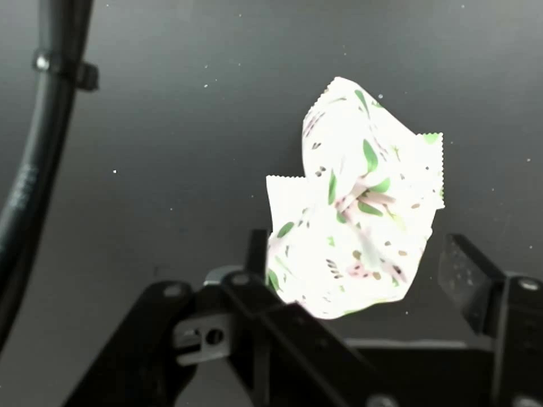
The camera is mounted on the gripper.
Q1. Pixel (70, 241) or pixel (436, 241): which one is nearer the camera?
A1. pixel (436, 241)

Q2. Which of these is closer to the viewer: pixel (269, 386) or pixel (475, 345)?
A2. pixel (269, 386)

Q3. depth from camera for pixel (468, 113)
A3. 26.5 centimeters

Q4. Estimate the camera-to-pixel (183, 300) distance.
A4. 10.9 centimeters

